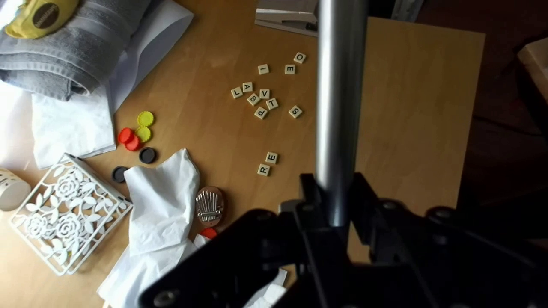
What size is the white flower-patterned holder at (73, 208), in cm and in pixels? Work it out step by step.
True size: about 16.3 cm
Edge pixels: (34, 251), (100, 177)
Size in pixels = sqrt((100 - 34)^2 + (251 - 177)^2) = 99 px
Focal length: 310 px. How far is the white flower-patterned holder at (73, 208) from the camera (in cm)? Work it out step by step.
Depth = focal length * true size / size in pixels = 310 * 16.3 / 99 = 51.0 cm
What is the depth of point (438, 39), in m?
0.57
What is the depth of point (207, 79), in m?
0.62
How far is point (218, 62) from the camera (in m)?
0.62
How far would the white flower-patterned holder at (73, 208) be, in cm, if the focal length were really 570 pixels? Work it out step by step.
Depth = focal length * true size / size in pixels = 570 * 16.3 / 99 = 93.8 cm
